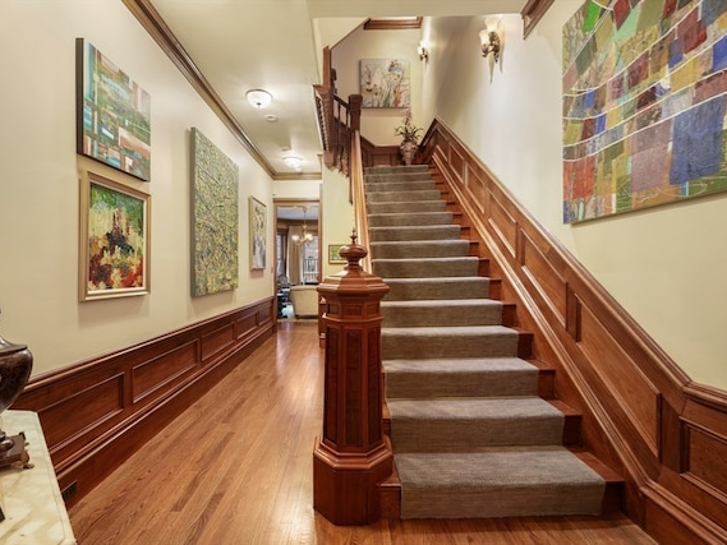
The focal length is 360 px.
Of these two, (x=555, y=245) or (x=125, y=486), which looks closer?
(x=125, y=486)

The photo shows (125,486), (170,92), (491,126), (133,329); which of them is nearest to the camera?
(125,486)

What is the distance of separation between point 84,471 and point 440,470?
1.74 metres

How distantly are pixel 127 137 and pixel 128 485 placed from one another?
1.92m

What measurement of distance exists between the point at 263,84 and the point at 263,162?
2.27 m

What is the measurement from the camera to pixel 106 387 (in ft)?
6.36

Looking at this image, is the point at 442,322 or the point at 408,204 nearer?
the point at 442,322

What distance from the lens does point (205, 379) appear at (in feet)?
10.4

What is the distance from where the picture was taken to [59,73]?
160 centimetres

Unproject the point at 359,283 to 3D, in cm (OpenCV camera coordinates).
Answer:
(-2, 5, 157)

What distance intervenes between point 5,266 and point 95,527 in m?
1.17

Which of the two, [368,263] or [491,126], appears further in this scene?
[491,126]

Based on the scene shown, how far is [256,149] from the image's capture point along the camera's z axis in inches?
193

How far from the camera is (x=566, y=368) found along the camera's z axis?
2029 millimetres

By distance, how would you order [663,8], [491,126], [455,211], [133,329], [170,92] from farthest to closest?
[455,211], [491,126], [170,92], [133,329], [663,8]

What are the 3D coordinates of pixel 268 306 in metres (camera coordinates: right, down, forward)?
(-1.58, 0.57, 5.88)

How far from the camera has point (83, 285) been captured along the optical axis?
1733 millimetres

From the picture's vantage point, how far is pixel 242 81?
3.18 metres

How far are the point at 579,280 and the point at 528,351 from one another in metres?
0.63

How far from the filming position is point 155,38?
2.40 metres

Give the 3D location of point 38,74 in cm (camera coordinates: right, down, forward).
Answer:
(-141, -86, 149)

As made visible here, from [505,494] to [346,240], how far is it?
406 centimetres

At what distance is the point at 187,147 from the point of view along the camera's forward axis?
9.50 ft
